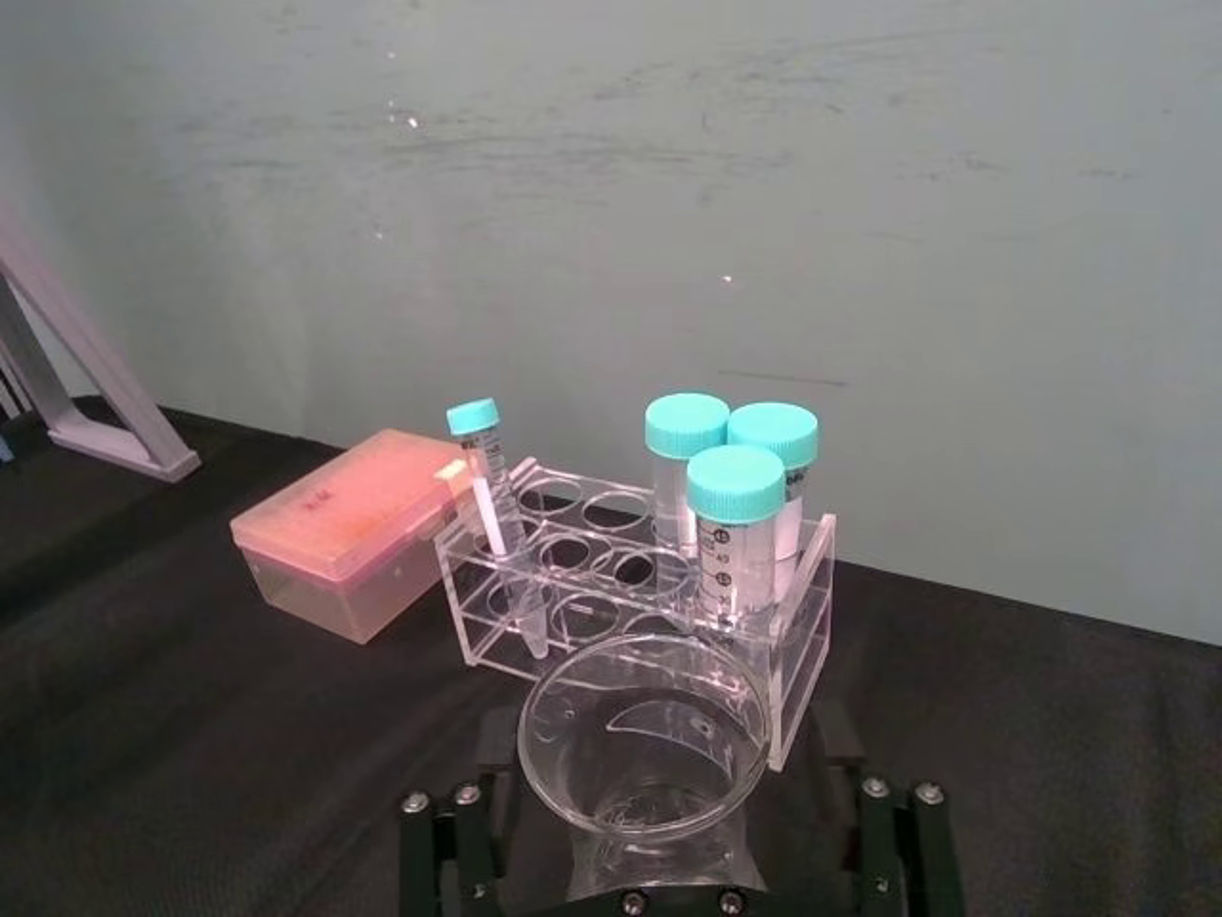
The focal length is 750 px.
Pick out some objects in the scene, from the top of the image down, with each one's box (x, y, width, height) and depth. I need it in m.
1. white metal frame: [0, 225, 200, 256], 0.535 m
2. pink plastic box: [231, 430, 239, 214], 0.363 m
3. clear plastic tube rack: [435, 458, 401, 312], 0.394 m

